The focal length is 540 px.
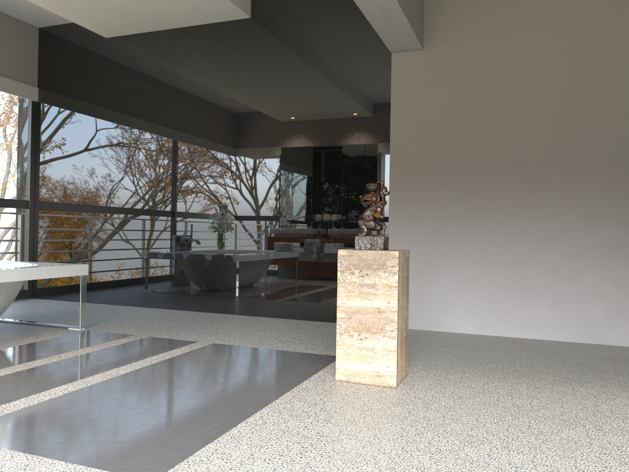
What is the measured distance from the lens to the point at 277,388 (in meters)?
2.73

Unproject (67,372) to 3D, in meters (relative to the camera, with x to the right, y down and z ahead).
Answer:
(-1.34, 0.77, 2.95)

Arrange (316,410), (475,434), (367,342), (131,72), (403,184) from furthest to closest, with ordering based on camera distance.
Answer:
(131,72) → (403,184) → (367,342) → (316,410) → (475,434)

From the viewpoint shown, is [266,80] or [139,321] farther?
[266,80]

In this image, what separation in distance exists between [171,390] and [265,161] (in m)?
2.77

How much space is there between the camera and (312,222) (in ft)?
15.9

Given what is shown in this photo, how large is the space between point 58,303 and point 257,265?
7.38 feet

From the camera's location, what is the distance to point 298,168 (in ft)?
16.1

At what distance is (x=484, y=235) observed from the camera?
4.32 meters

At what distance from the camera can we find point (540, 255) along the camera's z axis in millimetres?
4175

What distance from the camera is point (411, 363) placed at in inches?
130

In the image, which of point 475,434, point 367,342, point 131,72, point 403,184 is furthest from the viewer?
point 131,72

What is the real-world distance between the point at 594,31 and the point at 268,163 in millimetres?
2828

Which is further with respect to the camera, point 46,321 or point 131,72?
point 131,72

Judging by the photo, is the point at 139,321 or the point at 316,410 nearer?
the point at 316,410

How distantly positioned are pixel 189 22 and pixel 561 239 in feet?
12.7

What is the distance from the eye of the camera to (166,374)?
2.95 metres

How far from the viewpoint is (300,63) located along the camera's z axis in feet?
16.1

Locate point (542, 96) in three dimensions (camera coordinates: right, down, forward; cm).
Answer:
(175, -103, 418)

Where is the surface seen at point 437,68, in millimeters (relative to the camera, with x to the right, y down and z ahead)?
(1010, -1328, 4468)

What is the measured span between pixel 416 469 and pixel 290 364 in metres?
1.49

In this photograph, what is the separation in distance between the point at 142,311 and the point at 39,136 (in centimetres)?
242

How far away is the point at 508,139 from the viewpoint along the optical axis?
4.27 meters
